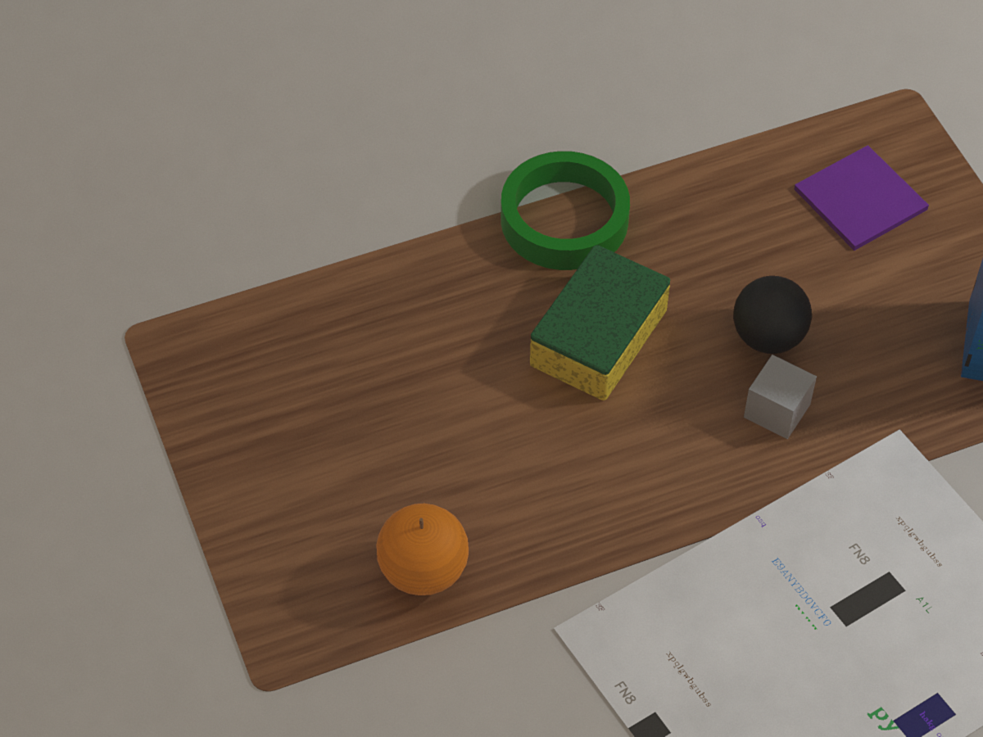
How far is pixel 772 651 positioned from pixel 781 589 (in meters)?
0.05

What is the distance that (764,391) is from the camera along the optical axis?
148.8 centimetres

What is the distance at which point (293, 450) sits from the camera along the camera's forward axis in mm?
1499

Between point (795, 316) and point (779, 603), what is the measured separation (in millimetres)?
213

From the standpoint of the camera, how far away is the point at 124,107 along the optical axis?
168.8 cm

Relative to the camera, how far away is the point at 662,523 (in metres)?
1.47

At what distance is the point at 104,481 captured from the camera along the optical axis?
1.49 meters

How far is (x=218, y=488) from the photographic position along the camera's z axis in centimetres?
148.1

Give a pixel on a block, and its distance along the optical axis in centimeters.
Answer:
(780, 396), 148.5 centimeters

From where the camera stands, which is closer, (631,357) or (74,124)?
(631,357)

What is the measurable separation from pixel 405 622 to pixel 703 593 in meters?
0.20

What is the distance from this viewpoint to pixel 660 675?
1398mm

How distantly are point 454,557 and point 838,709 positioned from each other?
0.27 meters

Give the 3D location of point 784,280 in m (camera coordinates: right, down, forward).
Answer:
(0.211, -0.063, 1.522)

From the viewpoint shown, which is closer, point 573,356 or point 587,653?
point 587,653

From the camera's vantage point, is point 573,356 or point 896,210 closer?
point 573,356

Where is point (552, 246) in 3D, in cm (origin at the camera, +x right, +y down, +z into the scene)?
(4.5, -9.1, 157.6)

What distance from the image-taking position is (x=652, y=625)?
1420 millimetres
